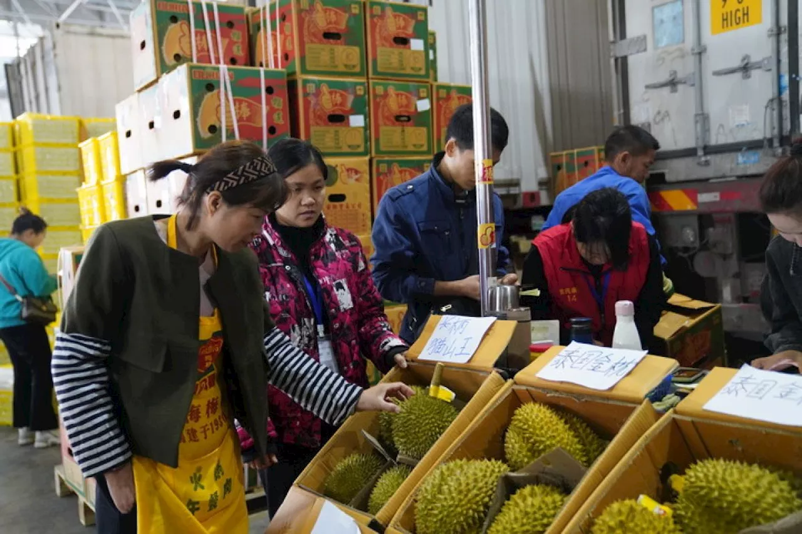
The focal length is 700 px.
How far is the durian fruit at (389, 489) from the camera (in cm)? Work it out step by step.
Endpoints: (404, 464), (368, 512)
Actual span ≈ 11.5 cm
Span in pixels = √((404 − 368)² + (512 − 464)²) = 60 px
Depth = focal length × actual span ÷ span in pixels = 700 × 11.5 ÷ 60 = 134.2 cm
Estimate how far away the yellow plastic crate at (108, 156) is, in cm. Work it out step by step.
Endpoints: (107, 132), (111, 180)
Actual span ≈ 32.5 cm
Span in pixels = √((111 − 107)² + (180 − 132)²) = 48 px
Depth = focal length × actual span ÷ span in pixels = 700 × 32.5 ÷ 48 = 474.0 cm
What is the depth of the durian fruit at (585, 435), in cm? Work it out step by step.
Endpoints: (558, 411), (602, 452)
Actual span ≈ 11.1 cm
Span in pixels = √((602 − 558)² + (452 − 411)²) = 60 px
Depth = focal length × actual span ÷ span in pixels = 700 × 11.1 ÷ 60 = 129.5 cm
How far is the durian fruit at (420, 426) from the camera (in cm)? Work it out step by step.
Endpoints: (444, 400), (398, 454)
Actual span ≈ 14.7 cm
Span in pixels = √((444 − 398)² + (454 − 400)²) = 71 px
Depth = focal length × actual span ÷ span in pixels = 700 × 14.7 ÷ 71 = 144.9 cm
